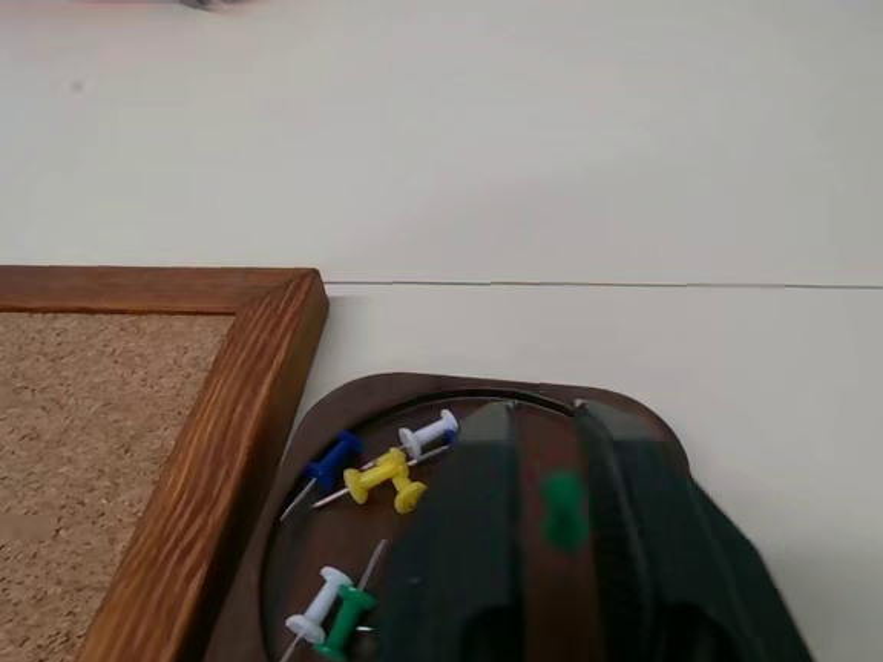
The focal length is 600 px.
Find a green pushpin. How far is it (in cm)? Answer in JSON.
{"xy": [356, 601], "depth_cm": 11.7}
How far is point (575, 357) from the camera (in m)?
0.174
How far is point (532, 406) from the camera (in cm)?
15.0
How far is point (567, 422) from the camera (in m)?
0.144
